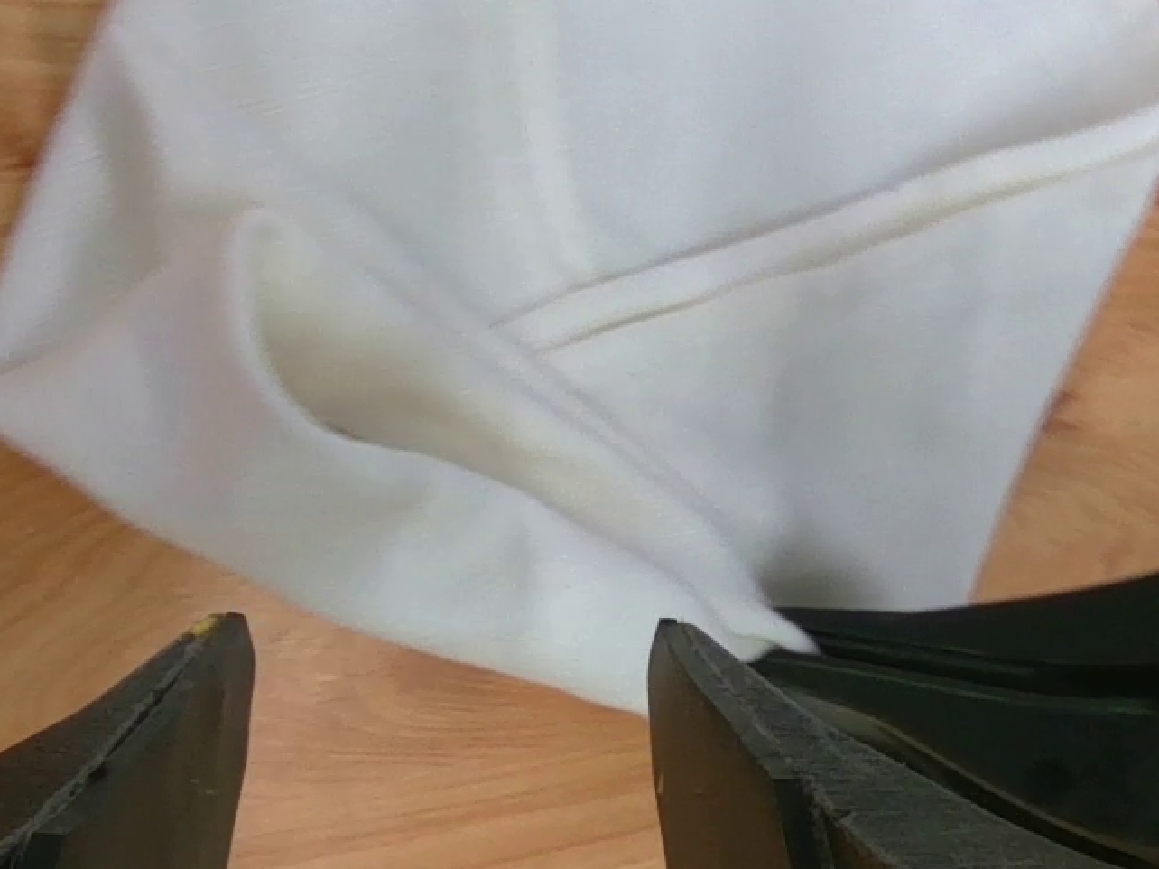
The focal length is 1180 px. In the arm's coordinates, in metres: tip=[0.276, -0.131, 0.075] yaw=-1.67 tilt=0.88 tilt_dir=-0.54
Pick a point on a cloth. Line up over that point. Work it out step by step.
Cloth: pixel (611, 158)
Spot straight below the gripper: (333, 596)
Gap right in the picture ≈ 0.069 m
Gap up in the picture ≈ 0.077 m
Picture right, in the arm's axes = (cos(yaw), sin(yaw)) = (cos(-1.67), sin(-1.67)) = (-0.099, -0.995)
Picture up, in the arm's axes = (-sin(yaw), cos(yaw)) = (0.995, -0.099)
Move = gap right × picture right + gap up × picture up = 0.069 × (-0.099, -0.995) + 0.077 × (0.995, -0.099) = (0.070, -0.076) m
New position = tip + move = (0.276, -0.131) + (0.070, -0.076) = (0.346, -0.207) m
Distance to move = √(0.070² + (-0.076)²) = 0.103 m
Lined up already (within 0.02 m)? 0.103 ≥ 0.02, so no
